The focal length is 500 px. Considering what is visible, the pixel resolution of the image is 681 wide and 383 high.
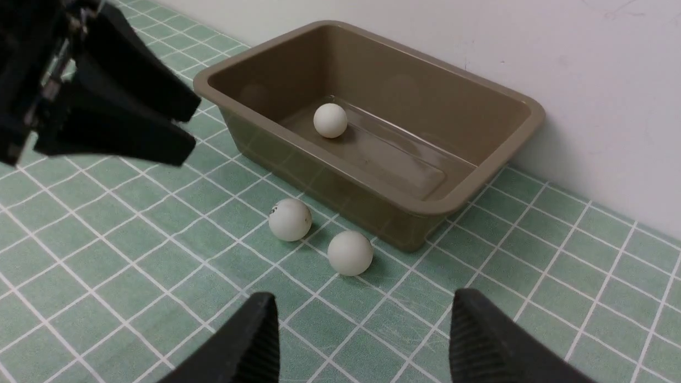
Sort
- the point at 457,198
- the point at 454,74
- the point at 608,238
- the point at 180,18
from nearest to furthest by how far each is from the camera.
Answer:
1. the point at 457,198
2. the point at 608,238
3. the point at 454,74
4. the point at 180,18

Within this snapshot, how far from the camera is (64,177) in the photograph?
52.5 centimetres

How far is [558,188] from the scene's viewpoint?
55.8cm

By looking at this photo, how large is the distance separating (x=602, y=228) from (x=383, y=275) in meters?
0.242

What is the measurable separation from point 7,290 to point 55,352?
8.3 centimetres

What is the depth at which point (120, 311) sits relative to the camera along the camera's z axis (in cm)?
40.9

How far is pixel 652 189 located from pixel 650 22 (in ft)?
0.546

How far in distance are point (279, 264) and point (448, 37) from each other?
1.021 feet

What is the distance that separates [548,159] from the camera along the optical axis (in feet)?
1.817

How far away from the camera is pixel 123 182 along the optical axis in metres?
0.524

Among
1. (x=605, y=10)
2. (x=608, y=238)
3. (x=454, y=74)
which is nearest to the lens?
(x=605, y=10)

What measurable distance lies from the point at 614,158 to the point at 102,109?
46.9cm

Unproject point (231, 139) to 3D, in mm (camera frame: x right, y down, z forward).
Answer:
(-128, -61, 590)

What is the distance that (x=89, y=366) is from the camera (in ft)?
1.221

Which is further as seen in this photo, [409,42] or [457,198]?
[409,42]

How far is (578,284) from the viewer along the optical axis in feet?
1.494

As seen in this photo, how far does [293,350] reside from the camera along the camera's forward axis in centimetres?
39.0

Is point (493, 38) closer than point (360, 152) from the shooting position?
Yes

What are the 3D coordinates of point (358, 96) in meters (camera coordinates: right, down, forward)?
(0.024, -0.122, 0.642)

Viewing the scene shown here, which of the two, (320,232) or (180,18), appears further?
(180,18)

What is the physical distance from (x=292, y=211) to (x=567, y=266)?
265mm

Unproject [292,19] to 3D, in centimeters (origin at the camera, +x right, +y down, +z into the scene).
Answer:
(-6.6, -23.6, 69.0)

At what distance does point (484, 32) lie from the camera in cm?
52.4
